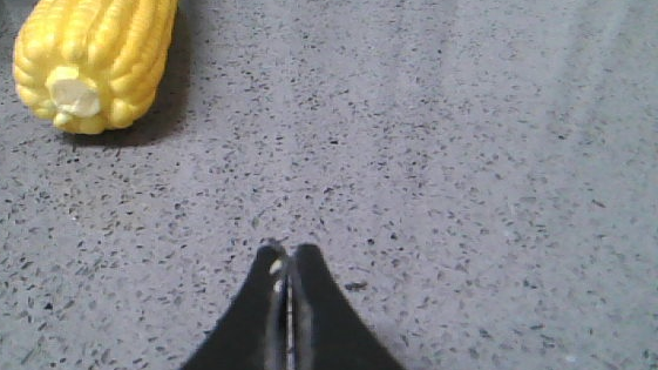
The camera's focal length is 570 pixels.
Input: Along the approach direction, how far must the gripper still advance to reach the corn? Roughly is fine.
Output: approximately 10 cm
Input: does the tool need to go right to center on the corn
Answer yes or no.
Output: no
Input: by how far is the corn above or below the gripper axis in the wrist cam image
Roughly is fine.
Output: up by 4 cm
